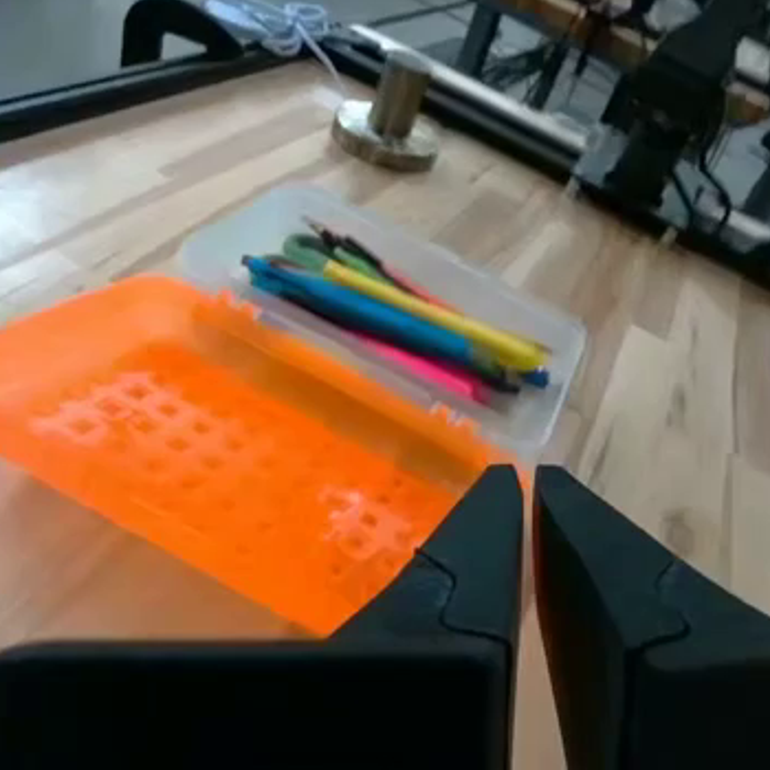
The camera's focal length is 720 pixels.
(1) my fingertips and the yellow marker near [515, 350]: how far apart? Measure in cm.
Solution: Around 32.5 cm
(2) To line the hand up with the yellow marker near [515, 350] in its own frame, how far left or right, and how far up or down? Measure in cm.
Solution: 1.7 cm right, 7.5 cm down
